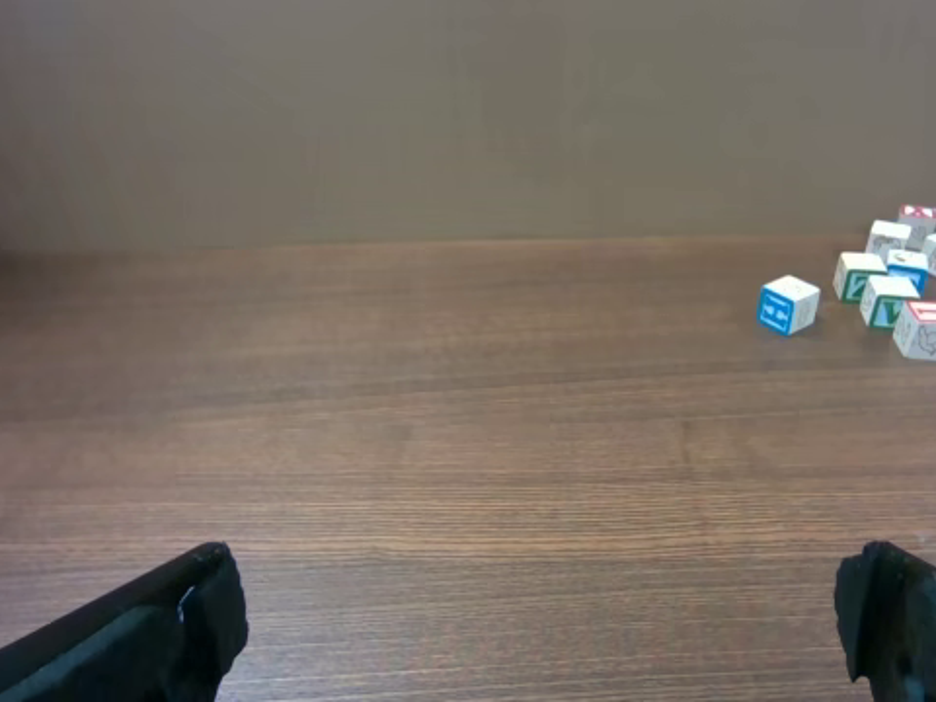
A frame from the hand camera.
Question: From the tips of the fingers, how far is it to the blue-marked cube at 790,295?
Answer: around 40.8 cm

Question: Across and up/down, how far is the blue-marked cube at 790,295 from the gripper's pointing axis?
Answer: 17.3 cm right, 9.1 cm down

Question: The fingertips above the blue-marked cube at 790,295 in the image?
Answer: no

